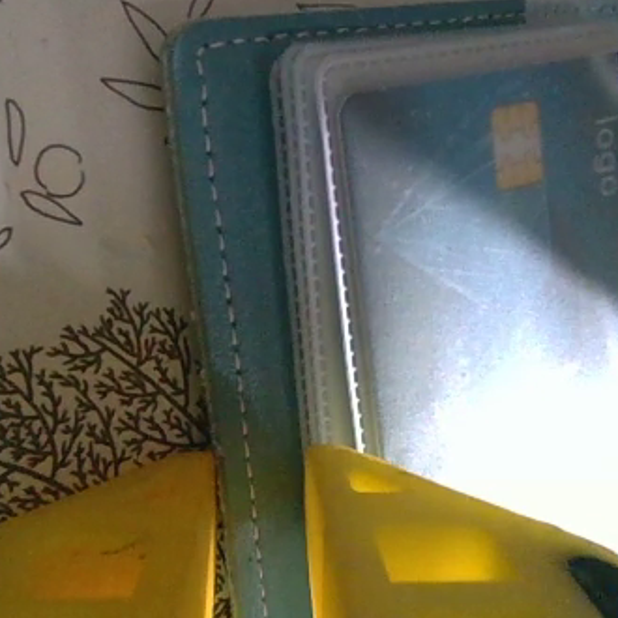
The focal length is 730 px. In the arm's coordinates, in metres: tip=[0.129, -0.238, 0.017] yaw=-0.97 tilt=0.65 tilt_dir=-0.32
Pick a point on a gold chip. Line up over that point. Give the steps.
Gold chip: at (514, 122)
Where the gripper would land: (262, 485)
Offset right in the image: about 0.034 m
Offset up in the image: about 0.047 m
Image right, in the arm's axes = (cos(yaw), sin(yaw)) = (cos(-0.97), sin(-0.97)) = (0.565, -0.825)
Image up, in the arm's axes = (-sin(yaw), cos(yaw)) = (0.825, 0.565)
Move = offset right * image right + offset up * image up = 0.034 * (0.565, -0.825) + 0.047 * (0.825, 0.565) = (0.058, -0.001) m
Goal = tip + move = (0.129, -0.238) + (0.058, -0.001) = (0.187, -0.239) m
Length of the move = sqrt(0.058^2 + (-0.001)^2) = 0.058 m
Lined up before moving (within 0.02 m)? 0.058 >= 0.02, so no
